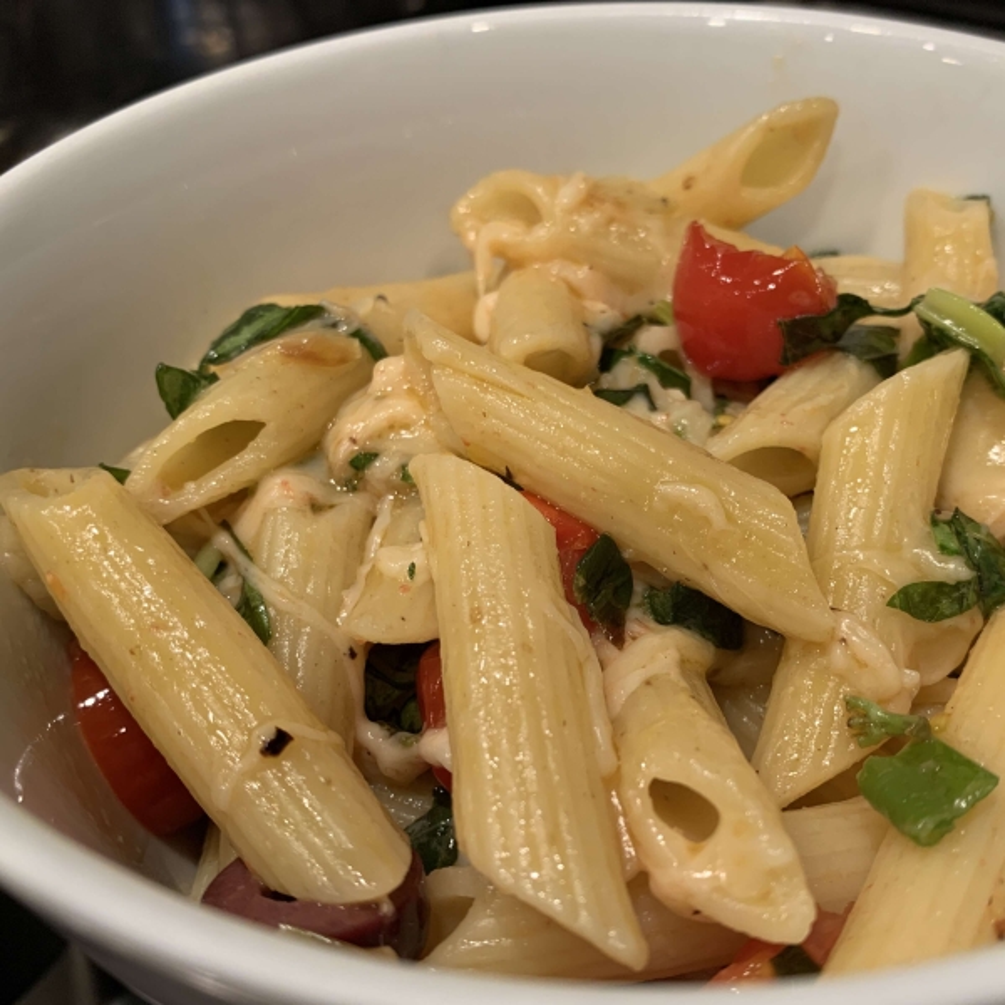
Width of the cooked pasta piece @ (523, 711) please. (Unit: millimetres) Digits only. 14
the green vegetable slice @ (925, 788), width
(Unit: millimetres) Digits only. 13
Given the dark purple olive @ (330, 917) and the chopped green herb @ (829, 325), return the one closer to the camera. dark purple olive
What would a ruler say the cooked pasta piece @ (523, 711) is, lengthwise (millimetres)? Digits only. 49
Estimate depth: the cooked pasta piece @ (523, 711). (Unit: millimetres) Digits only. 154
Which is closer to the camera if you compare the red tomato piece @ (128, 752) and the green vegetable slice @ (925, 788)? green vegetable slice
